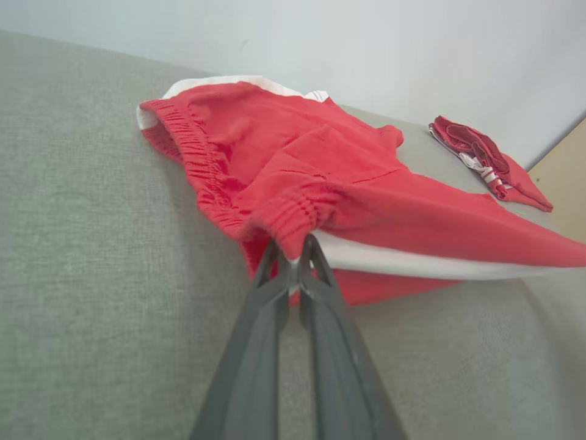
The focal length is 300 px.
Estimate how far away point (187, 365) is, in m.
0.132
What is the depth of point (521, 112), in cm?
88.1
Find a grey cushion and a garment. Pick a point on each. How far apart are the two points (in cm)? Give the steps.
Grey cushion: at (69, 275), depth: about 13.5 cm
Garment: at (508, 181), depth: about 41.8 cm
Offset across the image: about 43.5 cm
Depth offset = 41.8 - 13.5 = 28.3 cm
Distance = sqrt(offset across the image^2 + depth offset^2) = sqrt(43.5^2 + 28.3^2) = 51.9 cm
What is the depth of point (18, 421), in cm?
10.1
